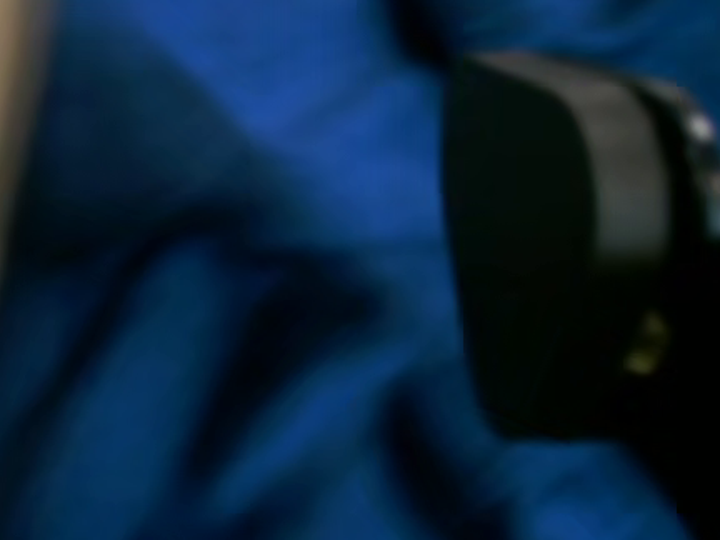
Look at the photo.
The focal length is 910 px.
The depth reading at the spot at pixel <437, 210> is 16.3 cm.
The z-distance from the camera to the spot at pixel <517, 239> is 8.9 cm.
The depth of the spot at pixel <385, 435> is 16.1 cm.
